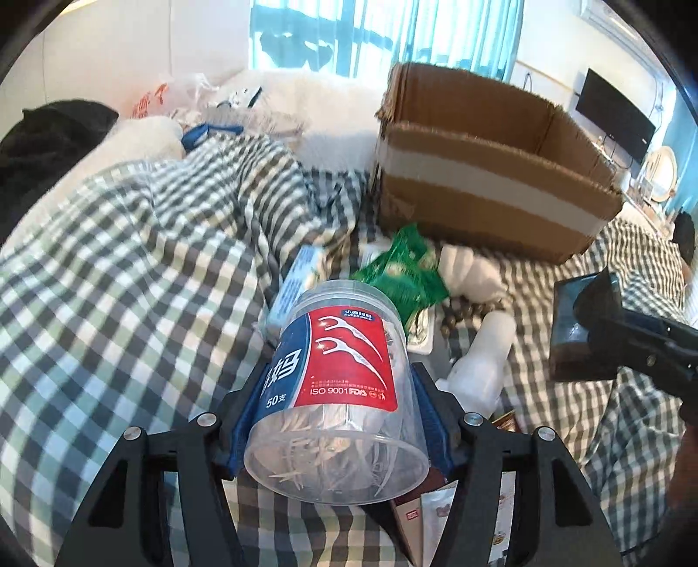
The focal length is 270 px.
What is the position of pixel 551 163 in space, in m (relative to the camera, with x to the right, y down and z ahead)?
(0.179, -0.114, 0.151)

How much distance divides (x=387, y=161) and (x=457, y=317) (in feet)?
0.485

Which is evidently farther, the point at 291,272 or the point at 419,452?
the point at 291,272

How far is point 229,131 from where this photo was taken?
1.176 ft

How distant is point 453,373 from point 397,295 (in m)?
0.066

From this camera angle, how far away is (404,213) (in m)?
0.245

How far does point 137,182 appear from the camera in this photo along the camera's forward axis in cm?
16.9

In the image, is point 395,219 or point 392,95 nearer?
point 392,95

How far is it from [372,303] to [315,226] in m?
0.139

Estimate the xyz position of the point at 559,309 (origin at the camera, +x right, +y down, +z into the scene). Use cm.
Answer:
(10.9, 0.5, 10.0)

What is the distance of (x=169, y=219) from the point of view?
179 millimetres

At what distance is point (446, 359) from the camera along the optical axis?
0.195 metres

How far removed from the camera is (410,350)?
190 millimetres

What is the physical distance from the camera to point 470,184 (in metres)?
0.197

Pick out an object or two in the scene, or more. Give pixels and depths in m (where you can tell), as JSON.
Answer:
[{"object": "clear floss-pick jar", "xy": [340, 393]}, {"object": "white bottle", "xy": [480, 362], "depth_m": 0.161}, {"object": "blue-white packet", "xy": [292, 288], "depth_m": 0.169}]

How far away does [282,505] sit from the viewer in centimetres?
9.8

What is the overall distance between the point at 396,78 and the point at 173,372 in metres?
0.331

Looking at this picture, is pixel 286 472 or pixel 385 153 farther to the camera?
pixel 385 153
